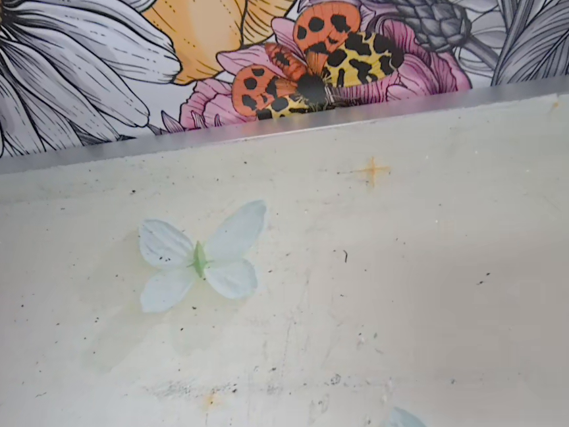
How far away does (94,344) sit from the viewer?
1.047 feet

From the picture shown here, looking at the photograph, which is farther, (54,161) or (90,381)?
(54,161)

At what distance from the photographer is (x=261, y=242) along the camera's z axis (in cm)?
33.5

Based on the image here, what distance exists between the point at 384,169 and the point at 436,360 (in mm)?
150

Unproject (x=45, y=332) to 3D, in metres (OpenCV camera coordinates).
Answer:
(-0.172, 0.084, 0.337)

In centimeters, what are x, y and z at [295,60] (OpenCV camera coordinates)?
(1.2, -11.5, 40.0)

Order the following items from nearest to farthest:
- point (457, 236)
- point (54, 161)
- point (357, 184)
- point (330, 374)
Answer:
point (330, 374) → point (457, 236) → point (357, 184) → point (54, 161)

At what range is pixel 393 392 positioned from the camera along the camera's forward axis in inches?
9.51

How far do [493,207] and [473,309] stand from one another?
0.255 ft

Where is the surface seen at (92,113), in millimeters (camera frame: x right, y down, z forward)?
(-173, -81, 459)

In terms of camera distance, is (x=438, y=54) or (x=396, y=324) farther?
(x=438, y=54)

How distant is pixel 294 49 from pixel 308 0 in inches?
1.55

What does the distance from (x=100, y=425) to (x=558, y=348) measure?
0.285 meters

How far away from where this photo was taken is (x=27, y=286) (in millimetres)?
370

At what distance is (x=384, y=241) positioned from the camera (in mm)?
306

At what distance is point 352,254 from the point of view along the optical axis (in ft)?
1.008

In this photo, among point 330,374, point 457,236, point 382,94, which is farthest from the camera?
point 382,94

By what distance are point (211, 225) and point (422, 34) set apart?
0.724 feet

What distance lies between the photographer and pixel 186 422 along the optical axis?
265mm

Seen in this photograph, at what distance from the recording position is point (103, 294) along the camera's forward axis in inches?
13.57

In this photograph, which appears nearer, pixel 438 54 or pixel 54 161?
pixel 438 54

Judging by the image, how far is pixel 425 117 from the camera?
367 millimetres

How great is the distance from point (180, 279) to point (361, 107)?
0.216m
